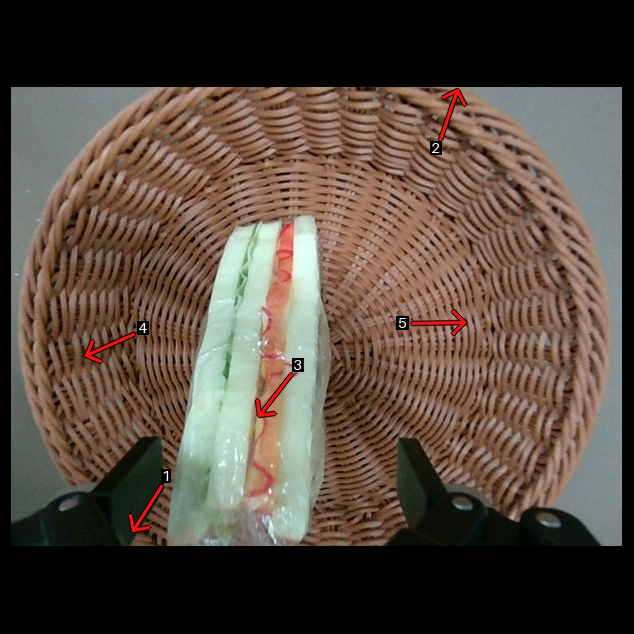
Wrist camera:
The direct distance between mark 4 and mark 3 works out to 134mm.
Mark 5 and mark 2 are 120mm apart.
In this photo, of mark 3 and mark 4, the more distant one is mark 4.
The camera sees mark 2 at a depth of 171mm.
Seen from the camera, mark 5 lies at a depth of 232mm.
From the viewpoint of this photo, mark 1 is 123mm away.
